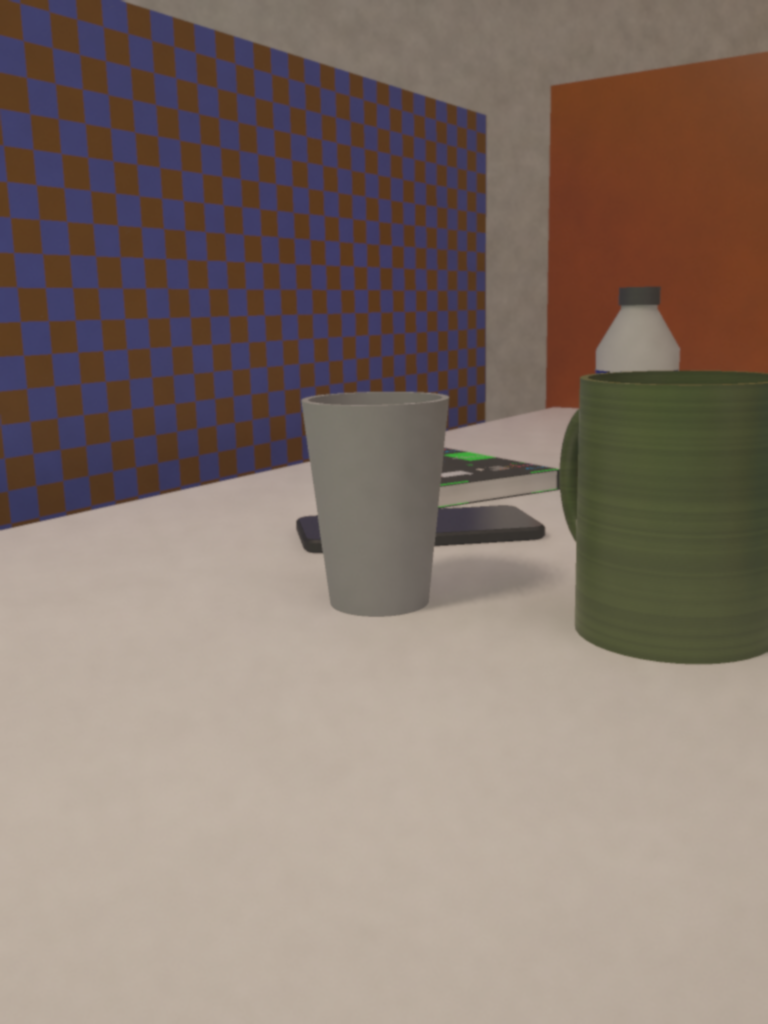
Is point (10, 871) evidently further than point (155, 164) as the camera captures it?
No

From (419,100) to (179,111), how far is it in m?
0.410

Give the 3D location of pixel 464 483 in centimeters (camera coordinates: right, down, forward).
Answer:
(5.7, -2.0, 67.5)

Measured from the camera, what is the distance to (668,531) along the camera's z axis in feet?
1.190

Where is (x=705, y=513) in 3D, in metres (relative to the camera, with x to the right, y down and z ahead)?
(0.120, 0.001, 0.358)

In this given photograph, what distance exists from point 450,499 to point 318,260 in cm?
47.2

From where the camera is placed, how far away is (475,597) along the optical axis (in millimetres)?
462

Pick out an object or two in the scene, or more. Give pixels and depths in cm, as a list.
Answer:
- cup (377, 495): 41.8 cm

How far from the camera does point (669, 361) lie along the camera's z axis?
697 millimetres

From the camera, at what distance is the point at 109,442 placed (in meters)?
0.836

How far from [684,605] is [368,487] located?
0.139 m

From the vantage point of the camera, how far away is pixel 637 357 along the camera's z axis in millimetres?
692

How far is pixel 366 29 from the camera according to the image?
113.62 inches

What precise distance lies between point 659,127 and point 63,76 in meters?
0.724

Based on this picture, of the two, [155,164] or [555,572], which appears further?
[155,164]

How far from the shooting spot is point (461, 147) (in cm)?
126.4

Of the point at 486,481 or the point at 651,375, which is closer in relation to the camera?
the point at 651,375

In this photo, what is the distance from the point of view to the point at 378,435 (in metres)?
0.409
